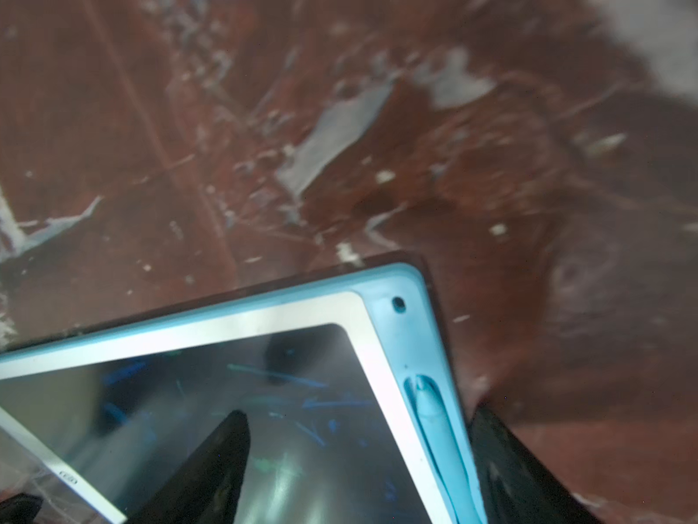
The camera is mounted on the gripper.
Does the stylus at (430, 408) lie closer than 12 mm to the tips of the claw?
No.
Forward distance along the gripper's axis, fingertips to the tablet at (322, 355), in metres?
About 0.009 m.
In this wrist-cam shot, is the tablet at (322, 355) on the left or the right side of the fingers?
The answer is left.
